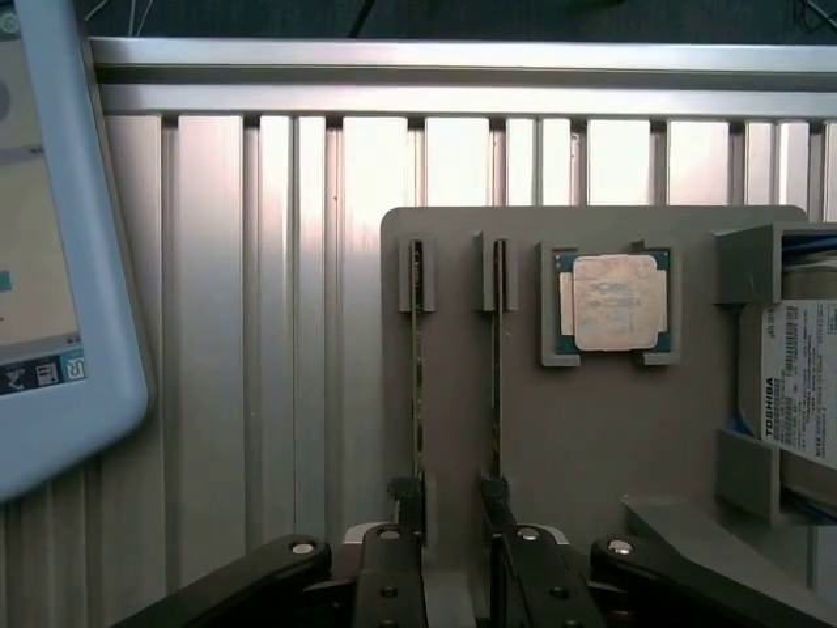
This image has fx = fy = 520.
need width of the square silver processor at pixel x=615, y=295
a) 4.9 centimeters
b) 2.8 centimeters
a)
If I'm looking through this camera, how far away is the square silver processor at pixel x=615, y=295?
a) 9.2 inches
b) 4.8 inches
a)
